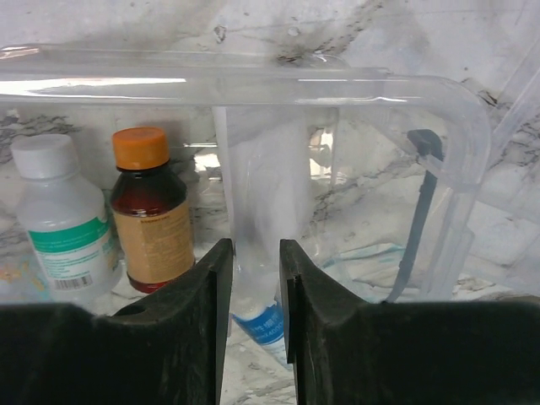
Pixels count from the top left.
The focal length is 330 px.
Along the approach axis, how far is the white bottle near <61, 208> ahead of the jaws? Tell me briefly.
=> 33mm from the fingertips.
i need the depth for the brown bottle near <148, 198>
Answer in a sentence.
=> The depth is 182mm.
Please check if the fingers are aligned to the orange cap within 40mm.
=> No
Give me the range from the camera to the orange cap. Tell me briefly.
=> Maybe 174mm.
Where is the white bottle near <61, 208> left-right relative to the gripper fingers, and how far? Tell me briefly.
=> Roughly 108mm left for the white bottle near <61, 208>.
